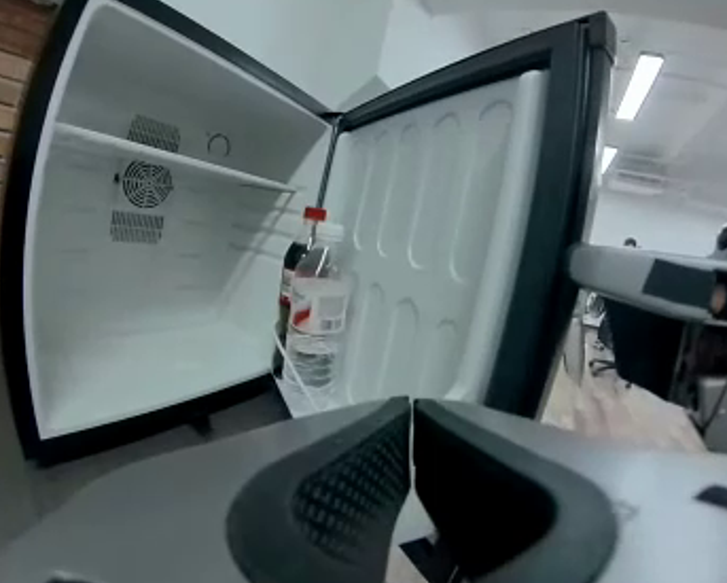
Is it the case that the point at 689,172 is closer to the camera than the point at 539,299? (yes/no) No.
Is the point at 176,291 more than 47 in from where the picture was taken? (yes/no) No.
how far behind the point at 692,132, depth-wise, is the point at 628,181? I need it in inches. 53.8 in.
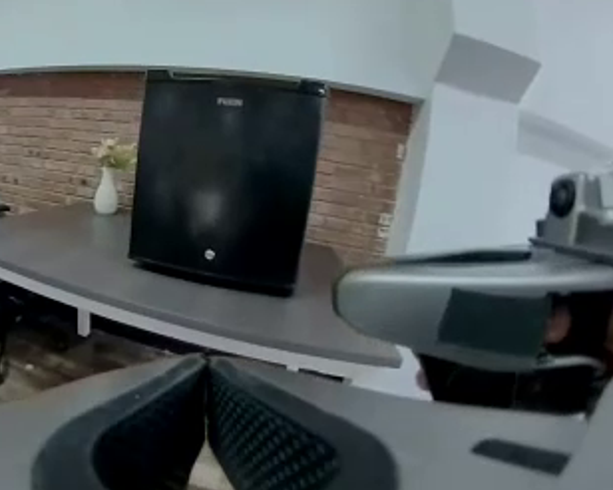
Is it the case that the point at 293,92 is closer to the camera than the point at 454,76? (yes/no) Yes.
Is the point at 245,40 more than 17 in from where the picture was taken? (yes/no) Yes.
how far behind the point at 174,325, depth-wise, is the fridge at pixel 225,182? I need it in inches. 3.8 in.
